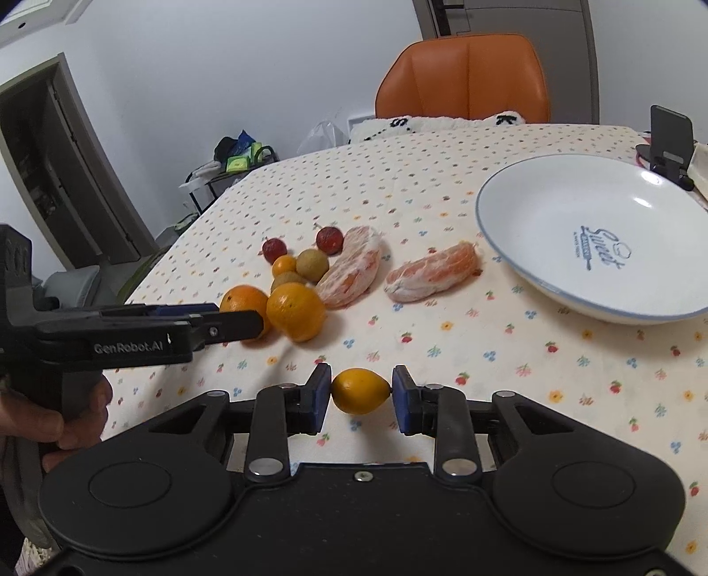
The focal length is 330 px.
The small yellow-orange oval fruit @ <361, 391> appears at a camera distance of 12.5 cm.
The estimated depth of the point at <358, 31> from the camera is 125.8 cm.
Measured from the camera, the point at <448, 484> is 5.2 cm away.
